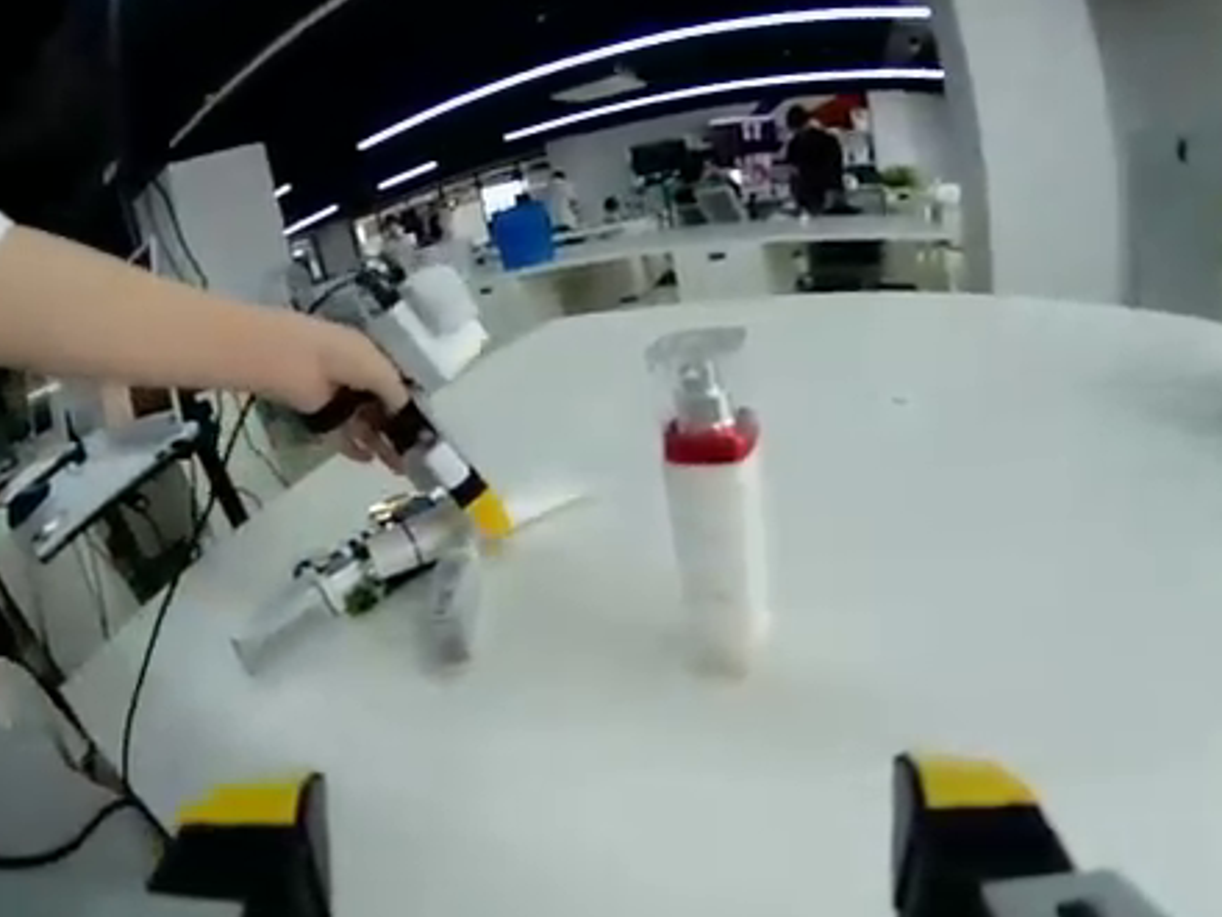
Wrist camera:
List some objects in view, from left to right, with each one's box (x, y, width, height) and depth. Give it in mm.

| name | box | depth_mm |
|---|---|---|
| gray plastic object | [233, 556, 131, 119] | 391 |
| gray plastic object | [425, 539, 58, 128] | 362 |
| computer monitor | [630, 139, 62, 39] | 4586 |
| gray plastic object | [647, 325, 100, 103] | 226 |
| computer monitor | [708, 117, 72, 50] | 4071 |

